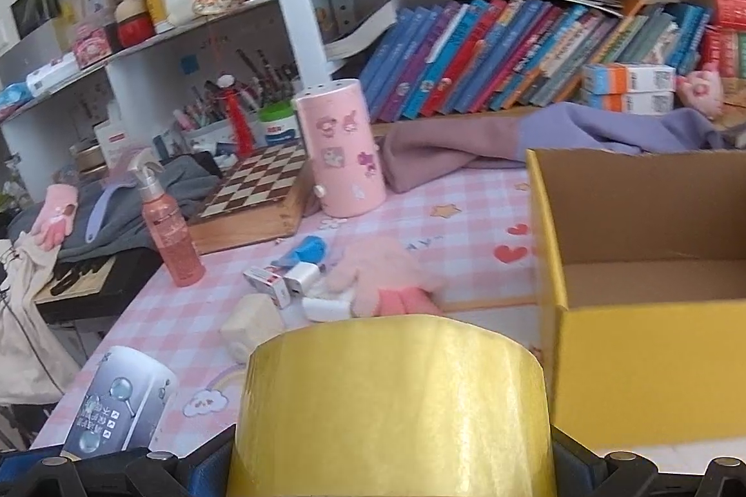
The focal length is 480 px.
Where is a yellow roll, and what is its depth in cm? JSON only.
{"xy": [381, 428], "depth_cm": 9.0}
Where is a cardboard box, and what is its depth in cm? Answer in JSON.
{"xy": [650, 356], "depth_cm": 21.8}
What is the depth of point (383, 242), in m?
0.479
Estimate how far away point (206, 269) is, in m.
0.570
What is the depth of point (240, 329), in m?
0.385
